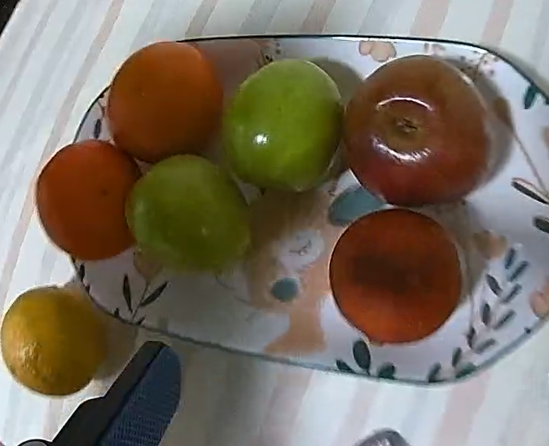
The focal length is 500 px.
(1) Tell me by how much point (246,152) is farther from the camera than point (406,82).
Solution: Measured from the camera, point (246,152) sits behind point (406,82) by 36 mm.
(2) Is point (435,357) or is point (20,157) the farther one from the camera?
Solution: In this photo, of point (435,357) and point (20,157), the more distant one is point (20,157).
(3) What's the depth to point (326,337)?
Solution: Judging by eye, point (326,337) is 223 mm from the camera.
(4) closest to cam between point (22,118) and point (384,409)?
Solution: Comparing point (22,118) with point (384,409), the nearer to the camera is point (384,409).
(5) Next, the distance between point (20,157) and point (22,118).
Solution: A straight line from point (20,157) to point (22,118) would be 33 mm long.
